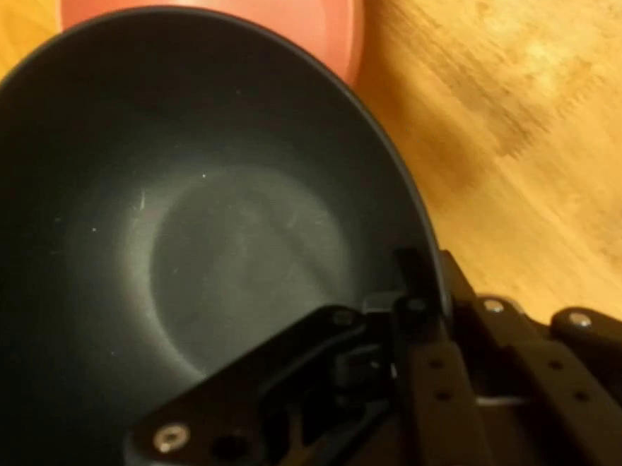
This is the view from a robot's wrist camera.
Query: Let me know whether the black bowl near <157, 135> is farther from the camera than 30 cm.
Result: No
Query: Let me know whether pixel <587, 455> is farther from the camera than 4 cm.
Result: Yes
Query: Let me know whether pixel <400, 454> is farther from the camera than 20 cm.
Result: No
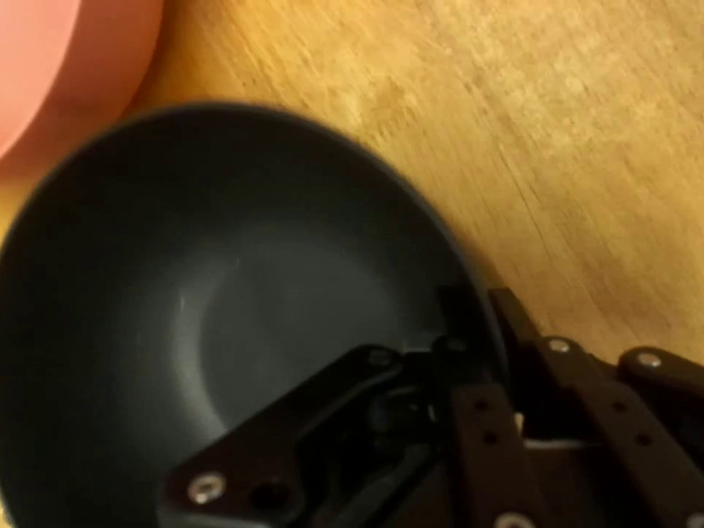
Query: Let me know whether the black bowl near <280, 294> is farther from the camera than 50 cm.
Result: No
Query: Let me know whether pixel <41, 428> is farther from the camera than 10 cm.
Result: Yes
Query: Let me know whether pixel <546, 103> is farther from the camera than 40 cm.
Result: No
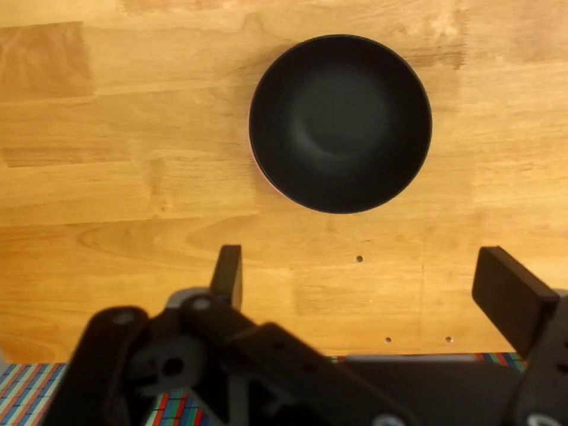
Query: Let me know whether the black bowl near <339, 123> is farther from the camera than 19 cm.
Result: Yes
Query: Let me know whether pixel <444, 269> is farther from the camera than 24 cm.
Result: Yes
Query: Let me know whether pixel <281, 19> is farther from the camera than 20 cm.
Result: Yes
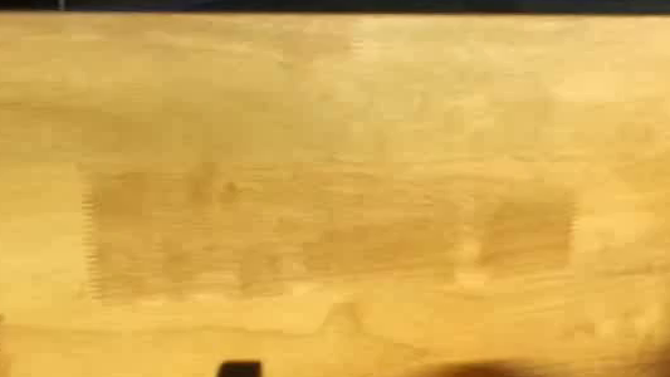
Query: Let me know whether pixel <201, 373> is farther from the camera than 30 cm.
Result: Yes
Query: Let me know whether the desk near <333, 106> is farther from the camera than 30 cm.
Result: Yes
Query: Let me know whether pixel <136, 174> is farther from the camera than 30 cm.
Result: Yes
